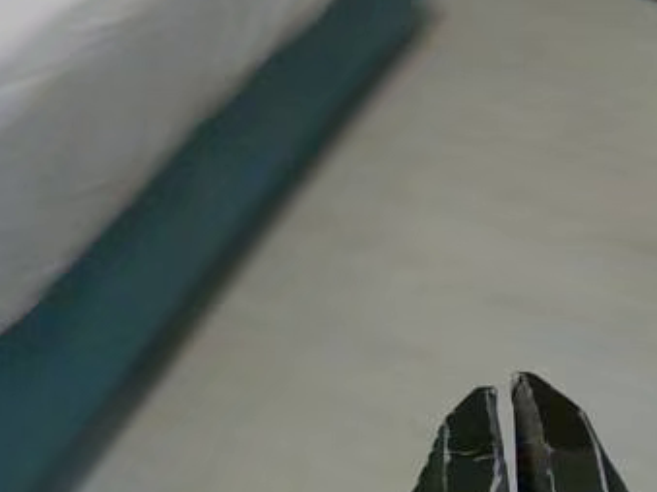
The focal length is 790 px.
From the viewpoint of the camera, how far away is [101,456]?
0.940 m

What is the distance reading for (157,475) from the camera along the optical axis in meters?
0.917

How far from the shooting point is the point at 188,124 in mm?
838

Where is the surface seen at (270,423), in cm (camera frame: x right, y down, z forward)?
(-6.6, 20.8, 94.9)

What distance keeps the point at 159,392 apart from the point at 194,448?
0.092 meters

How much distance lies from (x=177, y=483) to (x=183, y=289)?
0.217m

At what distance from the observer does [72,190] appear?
72.8cm

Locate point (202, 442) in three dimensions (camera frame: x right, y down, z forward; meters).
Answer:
(-0.142, 0.226, 0.939)

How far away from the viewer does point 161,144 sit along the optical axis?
0.808m

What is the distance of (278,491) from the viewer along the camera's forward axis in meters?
0.894

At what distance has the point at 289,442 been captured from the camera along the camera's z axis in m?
0.929

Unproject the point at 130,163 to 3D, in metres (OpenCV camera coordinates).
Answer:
(-0.181, -0.076, 0.781)

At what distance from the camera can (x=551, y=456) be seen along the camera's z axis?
8.4 centimetres

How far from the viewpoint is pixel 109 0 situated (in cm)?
75.1
